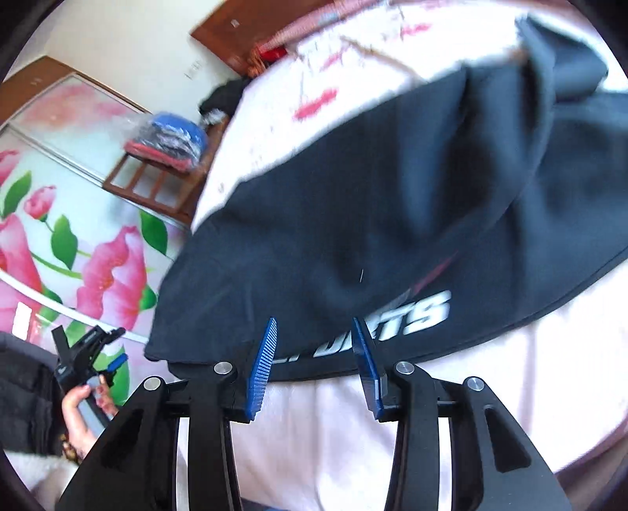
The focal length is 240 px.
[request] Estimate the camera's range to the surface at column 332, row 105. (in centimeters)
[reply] I'd say 30.4 cm.
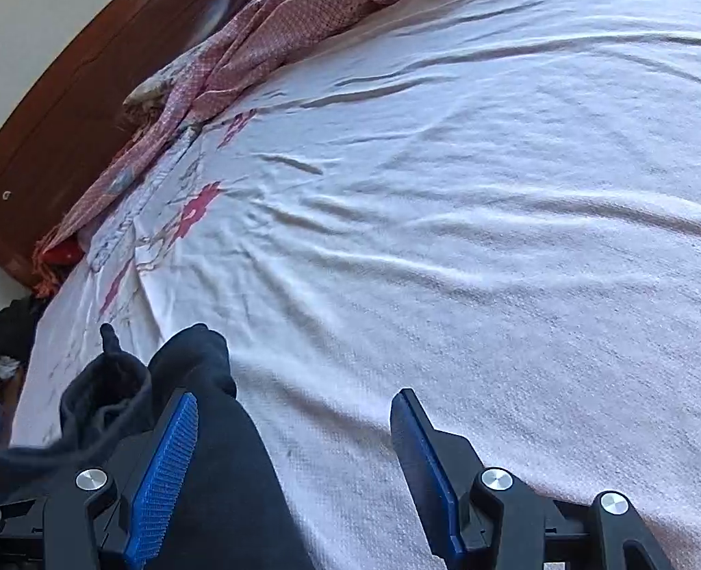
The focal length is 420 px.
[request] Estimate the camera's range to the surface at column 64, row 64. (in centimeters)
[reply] I'd say 138.6 cm.
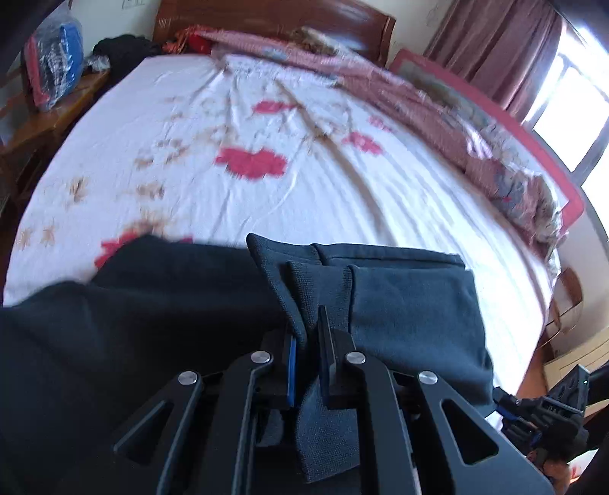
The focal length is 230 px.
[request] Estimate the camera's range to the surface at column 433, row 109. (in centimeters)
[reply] I'd say 65.5 cm.
